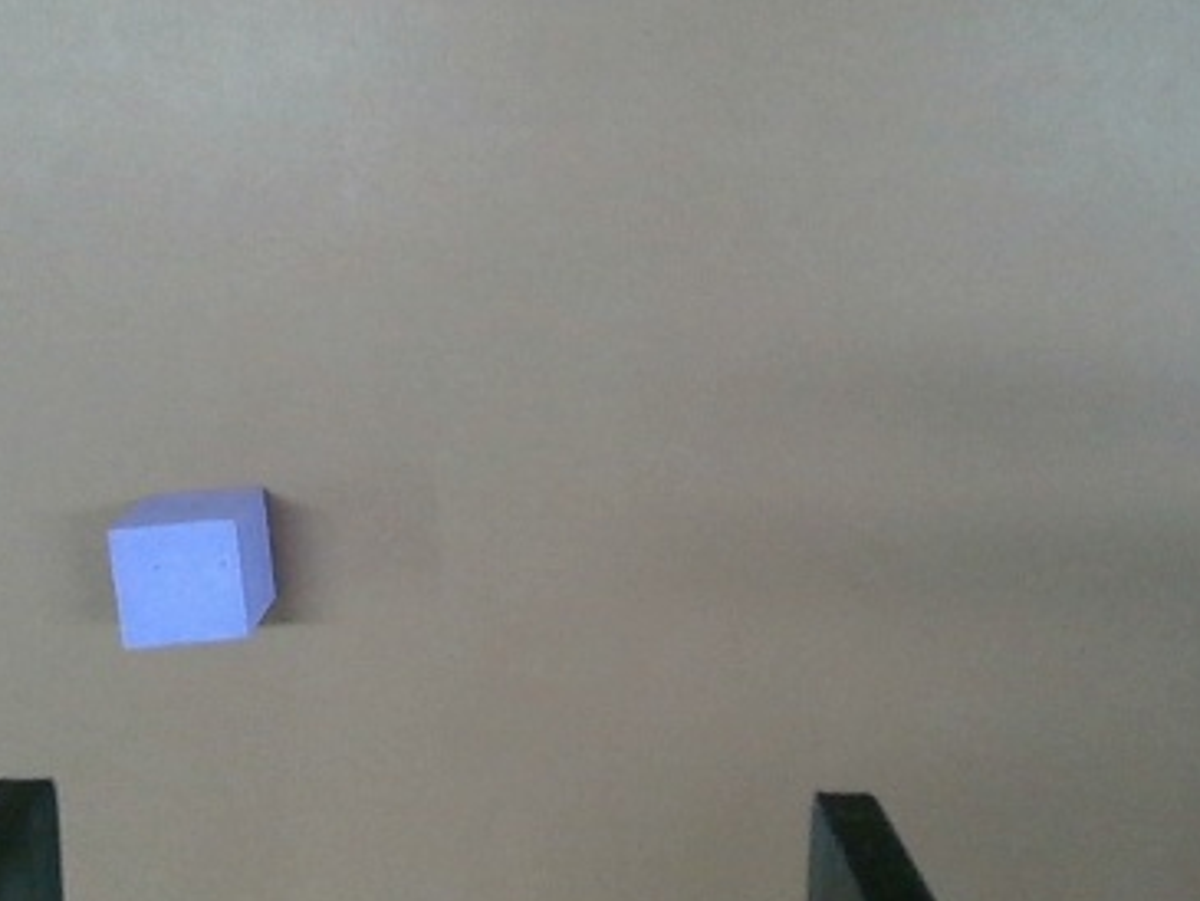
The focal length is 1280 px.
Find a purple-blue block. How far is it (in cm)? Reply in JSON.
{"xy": [189, 550], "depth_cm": 59.2}
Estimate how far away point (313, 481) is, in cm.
64.5
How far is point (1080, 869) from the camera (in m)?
0.664
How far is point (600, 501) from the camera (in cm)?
64.2
